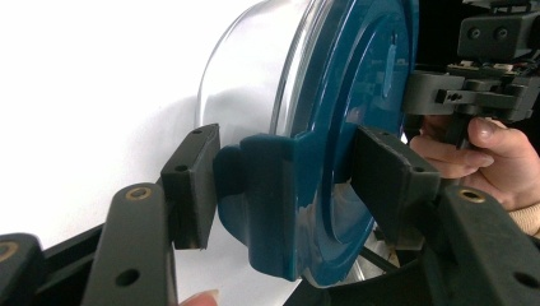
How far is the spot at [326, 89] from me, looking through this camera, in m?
0.088 meters
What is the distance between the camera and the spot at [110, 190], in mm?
124 millimeters
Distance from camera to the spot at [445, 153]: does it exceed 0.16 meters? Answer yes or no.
Yes
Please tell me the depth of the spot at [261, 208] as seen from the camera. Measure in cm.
9.0 centimeters
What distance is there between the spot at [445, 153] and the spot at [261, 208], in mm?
198 millimeters
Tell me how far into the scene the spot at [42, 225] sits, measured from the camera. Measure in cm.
10.4 centimeters
